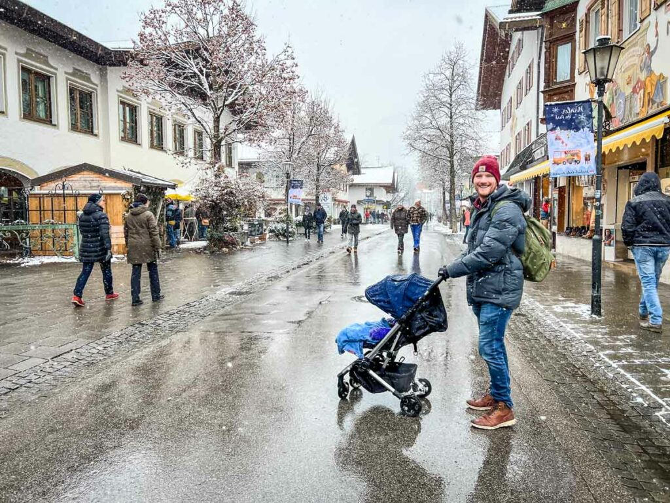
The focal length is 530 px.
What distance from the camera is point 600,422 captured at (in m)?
4.13

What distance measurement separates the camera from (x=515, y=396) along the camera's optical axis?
15.3ft

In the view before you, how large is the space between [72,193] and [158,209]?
10.4 ft

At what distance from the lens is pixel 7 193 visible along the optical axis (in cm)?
1764

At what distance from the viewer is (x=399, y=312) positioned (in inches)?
169

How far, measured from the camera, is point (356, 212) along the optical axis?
20219 mm

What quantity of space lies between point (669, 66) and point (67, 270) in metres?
14.4

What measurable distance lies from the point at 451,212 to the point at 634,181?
25736 mm

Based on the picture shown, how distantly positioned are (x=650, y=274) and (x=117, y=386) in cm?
639

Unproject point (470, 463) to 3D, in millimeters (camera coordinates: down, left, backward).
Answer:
(1369, -878, -3428)

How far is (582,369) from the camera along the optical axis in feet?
17.9

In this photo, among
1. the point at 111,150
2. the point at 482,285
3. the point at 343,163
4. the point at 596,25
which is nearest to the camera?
the point at 482,285

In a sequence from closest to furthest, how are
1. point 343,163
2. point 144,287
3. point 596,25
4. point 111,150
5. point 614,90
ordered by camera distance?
point 144,287
point 614,90
point 596,25
point 111,150
point 343,163

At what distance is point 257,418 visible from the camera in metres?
4.12

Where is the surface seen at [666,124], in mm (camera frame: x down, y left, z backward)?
(-2183, -5685, -9094)

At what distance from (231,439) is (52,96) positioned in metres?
18.8

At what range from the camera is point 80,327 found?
7.23 meters

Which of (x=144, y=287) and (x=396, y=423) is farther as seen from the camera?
(x=144, y=287)

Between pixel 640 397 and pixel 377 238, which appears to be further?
pixel 377 238

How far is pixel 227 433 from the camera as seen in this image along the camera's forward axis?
12.6ft

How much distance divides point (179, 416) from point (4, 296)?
23.7 ft

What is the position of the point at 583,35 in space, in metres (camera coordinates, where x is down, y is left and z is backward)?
(-7.13, -8.21, -17.48)

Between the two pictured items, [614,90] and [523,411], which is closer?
[523,411]
